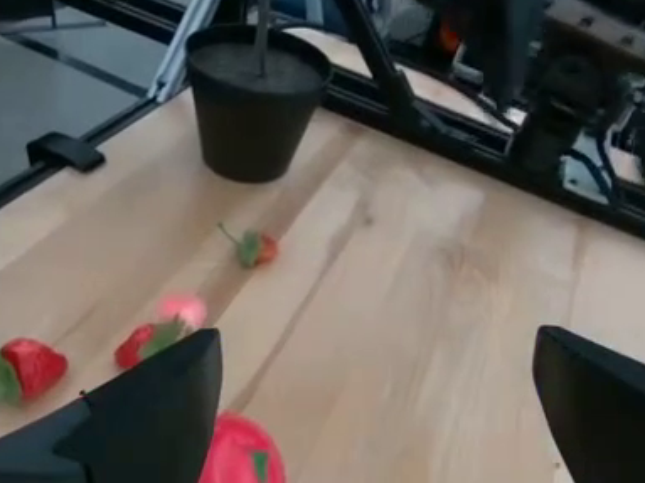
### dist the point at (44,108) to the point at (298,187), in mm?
1749 mm.

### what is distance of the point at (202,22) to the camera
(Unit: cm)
54.9 cm.

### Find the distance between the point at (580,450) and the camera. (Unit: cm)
8.8 cm.

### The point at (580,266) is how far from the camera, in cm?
48.1 cm.

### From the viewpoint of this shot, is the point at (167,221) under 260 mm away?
No.

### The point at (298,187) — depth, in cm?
48.2 cm.

